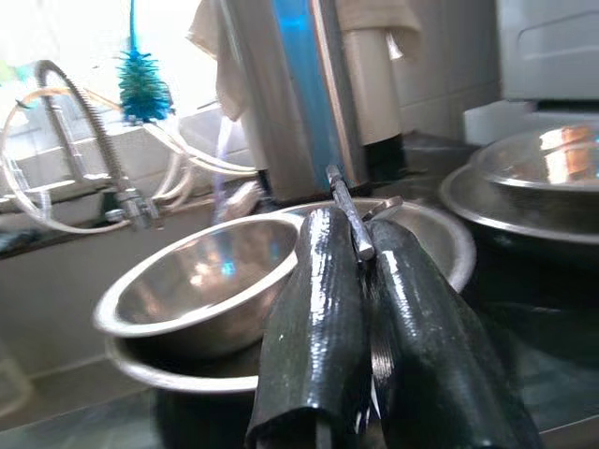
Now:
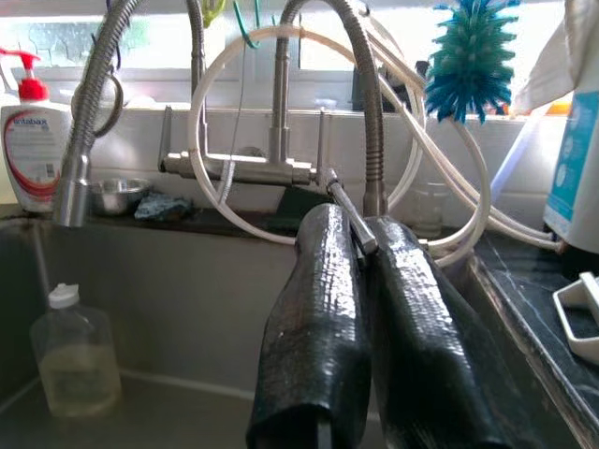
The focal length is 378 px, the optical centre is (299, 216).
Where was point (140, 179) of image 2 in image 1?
out of view
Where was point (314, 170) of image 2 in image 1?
[109, 177]
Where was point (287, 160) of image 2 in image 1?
[85, 176]
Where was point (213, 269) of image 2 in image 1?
[67, 269]
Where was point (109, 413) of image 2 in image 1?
[25, 404]
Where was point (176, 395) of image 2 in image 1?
[78, 372]
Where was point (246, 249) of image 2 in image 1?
[84, 246]
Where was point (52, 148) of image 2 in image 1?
out of view
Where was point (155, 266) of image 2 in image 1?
[22, 284]
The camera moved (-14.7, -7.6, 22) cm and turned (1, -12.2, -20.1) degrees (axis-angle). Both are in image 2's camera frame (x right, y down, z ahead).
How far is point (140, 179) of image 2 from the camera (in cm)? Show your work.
Same point in image 1: out of view, so can't triangulate
Depth by eye ≈ 48.7 cm
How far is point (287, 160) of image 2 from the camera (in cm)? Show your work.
Same point in image 1: (85, 176)
Lens distortion: small
Corrected for the turn = (85, 176) rotated by (-1, 12.2, 20.1) degrees = (203, 134)
Shift in x = 203 − 287 = -84 px
Pixels from centre = 203 − 299 = -96 px
Depth = (focal length × move right − pixels from centre × move ahead) ÷ shift = (378 × (-14.7) − (-96) × 22) ÷ (-84) = (-5556.6 − (-2112)) ÷ (-84) = -3444.6 ÷ (-84) = 41.0 cm
